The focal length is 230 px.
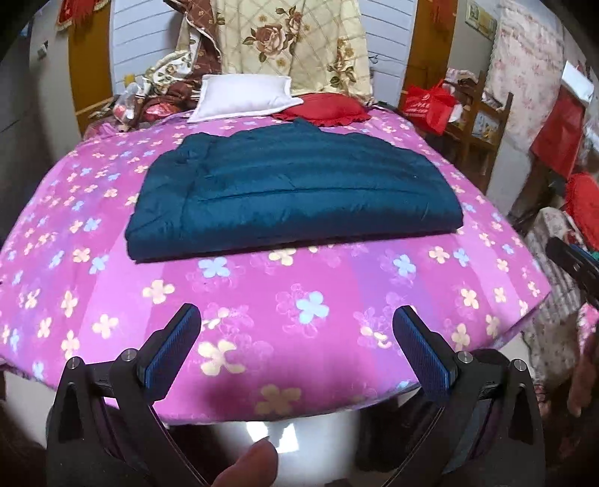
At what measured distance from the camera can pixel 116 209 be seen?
344 mm

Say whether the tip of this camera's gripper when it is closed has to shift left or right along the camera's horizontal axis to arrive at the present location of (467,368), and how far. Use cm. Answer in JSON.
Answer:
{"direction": "right", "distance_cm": 6.1}

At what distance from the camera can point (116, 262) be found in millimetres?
266

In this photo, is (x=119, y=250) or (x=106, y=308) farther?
(x=119, y=250)

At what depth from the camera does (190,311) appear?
0.326 feet

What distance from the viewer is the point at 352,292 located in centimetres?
27.3

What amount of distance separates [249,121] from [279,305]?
66.4 cm

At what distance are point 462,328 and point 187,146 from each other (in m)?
0.557

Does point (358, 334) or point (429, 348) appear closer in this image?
point (429, 348)

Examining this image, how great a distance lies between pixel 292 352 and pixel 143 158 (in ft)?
1.961

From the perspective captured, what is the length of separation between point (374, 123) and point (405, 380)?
90.2 cm

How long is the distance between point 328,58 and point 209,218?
1.158 m

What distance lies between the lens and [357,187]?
0.299 m

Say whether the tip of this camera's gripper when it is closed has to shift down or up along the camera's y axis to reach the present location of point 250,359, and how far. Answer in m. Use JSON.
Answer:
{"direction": "down", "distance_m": 0.080}

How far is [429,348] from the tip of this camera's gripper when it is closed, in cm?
7.8

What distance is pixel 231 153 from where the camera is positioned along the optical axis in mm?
347

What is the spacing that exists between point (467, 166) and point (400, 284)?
1303 mm

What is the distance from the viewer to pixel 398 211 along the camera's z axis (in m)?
0.306

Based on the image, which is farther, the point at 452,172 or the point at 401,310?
the point at 452,172

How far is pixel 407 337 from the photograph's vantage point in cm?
9.3

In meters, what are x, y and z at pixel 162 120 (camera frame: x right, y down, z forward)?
(-0.557, -0.518, 0.739)

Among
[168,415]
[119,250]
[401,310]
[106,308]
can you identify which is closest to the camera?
[401,310]

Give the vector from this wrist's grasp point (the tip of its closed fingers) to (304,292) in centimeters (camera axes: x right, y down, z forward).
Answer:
(1.0, 2.0, 13.8)

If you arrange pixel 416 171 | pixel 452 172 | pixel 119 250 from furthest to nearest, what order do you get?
pixel 452 172, pixel 416 171, pixel 119 250

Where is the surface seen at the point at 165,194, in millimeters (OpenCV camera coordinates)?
(-174, -67, 267)

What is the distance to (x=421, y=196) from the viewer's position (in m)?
0.319

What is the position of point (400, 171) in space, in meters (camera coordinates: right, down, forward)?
(0.175, -0.126, 0.349)
